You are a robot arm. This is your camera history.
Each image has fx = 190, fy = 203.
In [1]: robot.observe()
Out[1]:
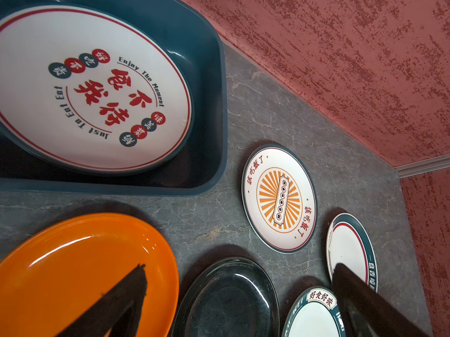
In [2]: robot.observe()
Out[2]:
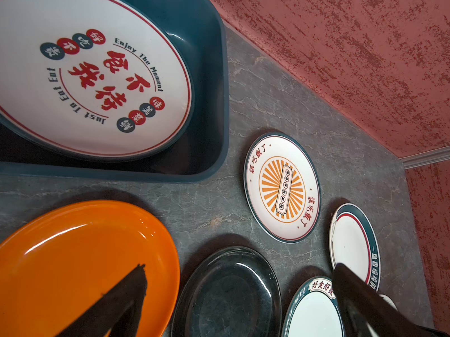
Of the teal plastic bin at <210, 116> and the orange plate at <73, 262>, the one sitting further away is the teal plastic bin.
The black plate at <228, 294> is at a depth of 24.3 centimetres.
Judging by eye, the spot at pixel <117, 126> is 22.6 centimetres from the camera.
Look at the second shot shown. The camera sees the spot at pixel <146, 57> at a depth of 26.4 centimetres.
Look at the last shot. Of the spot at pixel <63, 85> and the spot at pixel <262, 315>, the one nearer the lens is the spot at pixel <63, 85>.
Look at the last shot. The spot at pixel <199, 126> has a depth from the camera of 27.3 centimetres.
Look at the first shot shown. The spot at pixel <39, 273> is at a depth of 17.4 centimetres.
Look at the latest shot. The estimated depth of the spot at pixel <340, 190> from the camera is 42.9 centimetres.
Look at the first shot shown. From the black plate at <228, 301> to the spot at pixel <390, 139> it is 68.7 centimetres.
